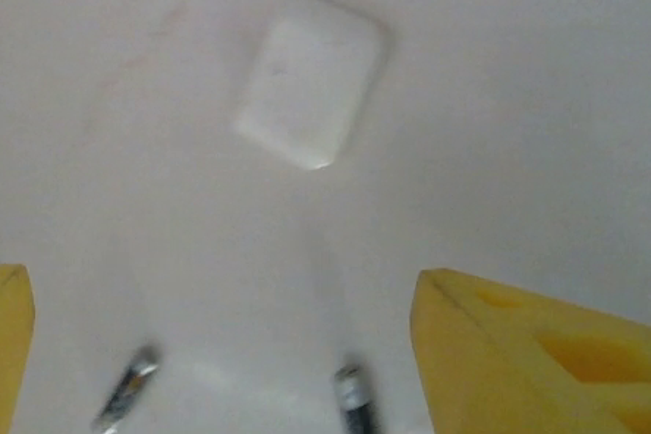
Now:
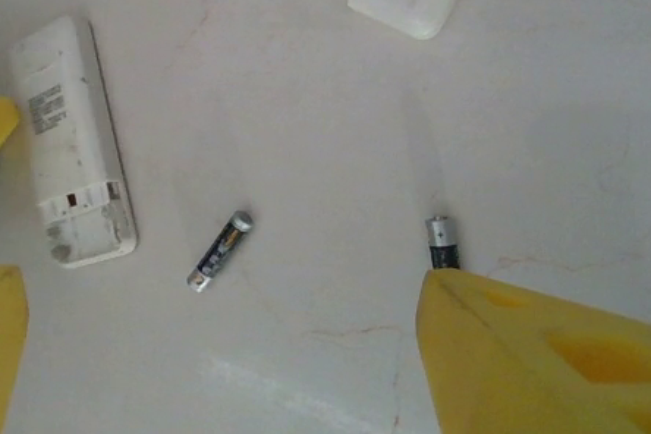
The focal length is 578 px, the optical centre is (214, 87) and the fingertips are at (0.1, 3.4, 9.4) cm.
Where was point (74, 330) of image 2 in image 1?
out of view
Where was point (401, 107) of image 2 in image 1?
[301, 243]
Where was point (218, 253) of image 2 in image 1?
[122, 397]
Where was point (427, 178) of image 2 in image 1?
[334, 324]
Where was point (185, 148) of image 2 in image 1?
[79, 273]
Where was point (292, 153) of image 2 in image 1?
[192, 285]
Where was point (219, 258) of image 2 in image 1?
[124, 402]
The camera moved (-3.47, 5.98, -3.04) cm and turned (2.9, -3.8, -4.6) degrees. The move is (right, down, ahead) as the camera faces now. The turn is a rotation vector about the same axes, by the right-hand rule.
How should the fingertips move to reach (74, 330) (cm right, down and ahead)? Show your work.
Match in image 1: out of view, so can't triangulate
Estimated depth ≈ 30.8 cm
Right of the camera = (x - centre x) * depth / focal length = (74 - 214) * 30.8 / 578 = -7.5 cm
Down from the camera = (y - centre y) * depth / focal length = (330 - 87) * 30.8 / 578 = 12.9 cm
Offset = (right, down, depth) - fingertips = (-7.5, 12.9, 30.8) - (0.1, 3.4, 9.4) = (-7.6, 9.5, 21.4) cm
Would the fingertips close on that exact spot? no
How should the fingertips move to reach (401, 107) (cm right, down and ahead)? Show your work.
Match in image 1: (301, 243)
Lens distortion: small
Without the rotation = (301, 243) rotated by (-2.9, 3.8, 4.6) degrees = (328, 285)
Parallax in y = 285 - 107 = 178 px
Pixels from centre = 285 - 87 = 198 px
Depth = (focal length * move down - pixels from centre * move ahead) / parallax = (578 * 5.98 - 198 * (-3.04)) / 178 = (3456.44 - (-601.92)) / 178 = 4058.36 / 178 = 22.8 cm
Right of the camera = (x - centre x) * depth / focal length = (401 - 214) * 22.8 / 578 = 7.4 cm
Down from the camera = (y - centre y) * depth / focal length = (107 - 87) * 22.8 / 578 = 0.8 cm
Offset = (right, down, depth) - fingertips = (7.4, 0.8, 22.8) - (0.1, 3.4, 9.4) = (7.3, -2.6, 13.4) cm
Would the fingertips close on that exact spot? no
